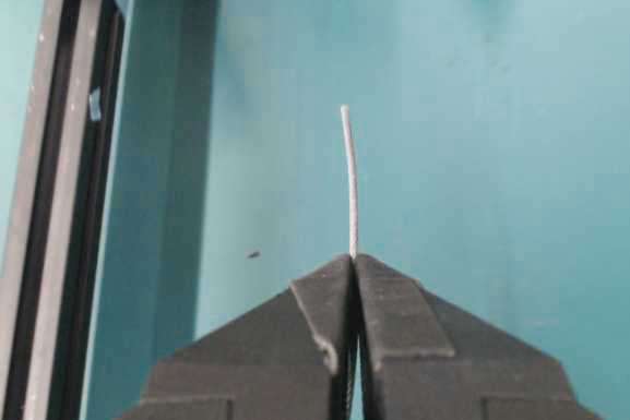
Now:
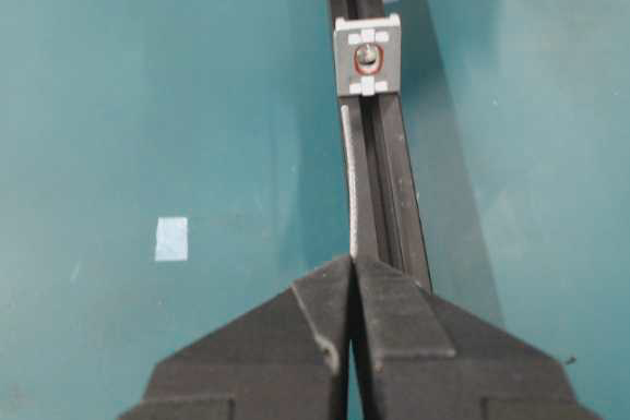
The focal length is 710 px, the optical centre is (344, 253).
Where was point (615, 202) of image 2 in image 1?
[348, 97]
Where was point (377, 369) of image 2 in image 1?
on the gripper
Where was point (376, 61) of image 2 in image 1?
out of view
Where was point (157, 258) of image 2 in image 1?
out of view
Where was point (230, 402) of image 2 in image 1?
on the gripper
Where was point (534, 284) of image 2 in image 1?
[243, 178]
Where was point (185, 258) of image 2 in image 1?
out of view
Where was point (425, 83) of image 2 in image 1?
out of view
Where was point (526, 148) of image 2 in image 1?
[279, 33]
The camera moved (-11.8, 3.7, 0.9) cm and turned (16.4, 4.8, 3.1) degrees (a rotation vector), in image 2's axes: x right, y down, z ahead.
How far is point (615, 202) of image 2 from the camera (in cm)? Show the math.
Same point in image 1: (348, 97)
Lens distortion: small
Corrected for the turn = (348, 97) rotated by (-16.4, -4.8, -3.1) degrees = (286, 304)
Parallax in x = 286 − 615 = -329 px
Pixels from centre = 286 − 344 = -58 px
Depth = (focal length × move right − pixels from centre × move ahead) / parallax = (710 × (-11.8) − (-58) × 0.9) / (-329) = (-8378 − (-52.2)) / (-329) = -8325.8 / (-329) = 25.3 cm
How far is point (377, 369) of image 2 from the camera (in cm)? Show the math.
Same point in image 1: it moves with the camera, so can't triangulate
Estimated depth ≈ 9.7 cm
